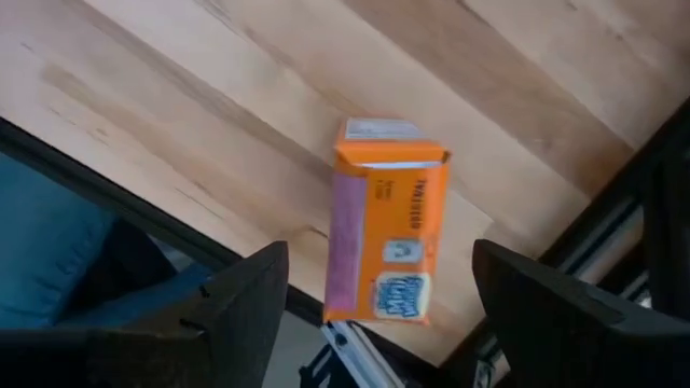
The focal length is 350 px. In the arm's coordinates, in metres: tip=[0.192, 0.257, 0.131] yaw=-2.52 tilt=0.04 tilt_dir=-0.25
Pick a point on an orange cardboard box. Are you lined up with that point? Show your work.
Orange cardboard box: at (385, 233)
Spot straight below the gripper: (382, 231)
Error right in the picture ≈ 0.002 m
Error up in the picture ≈ -0.001 m
Picture right, in the arm's axes = (cos(yaw), sin(yaw)) = (cos(-2.52), sin(-2.52)) = (-0.813, -0.582)
Picture up, in the arm's axes = (-sin(yaw), cos(yaw)) = (0.582, -0.813)
Move = error right × picture right + error up × picture up = 0.002 × (-0.813, -0.582) + (-0.001) × (0.582, -0.813) = (-0.002, 0.000) m
Goal = tip + move = (0.192, 0.257) + (-0.002, 0.000) = (0.190, 0.257) m
Distance to move = √((-0.002)² + 0.000²) = 0.002 m
Lined up (within 0.02 m)? 0.002 < 0.02, so yes
